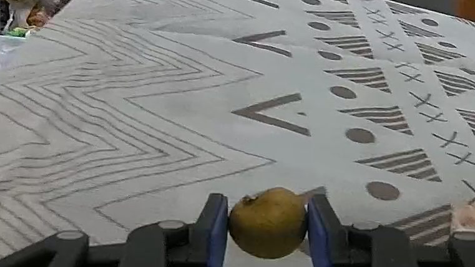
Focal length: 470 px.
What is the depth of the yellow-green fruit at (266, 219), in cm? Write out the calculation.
Actual size ~ 2.0 cm
Edge pixels: (265, 190), (268, 258)
Size in the image = sqrt((268 - 265)**2 + (258 - 190)**2) = 68 px
Depth = focal length * actual size / size in the image = 470 * 2.0 / 68 = 13.8 cm
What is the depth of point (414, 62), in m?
0.36
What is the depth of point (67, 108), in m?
0.23
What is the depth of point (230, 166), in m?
0.23
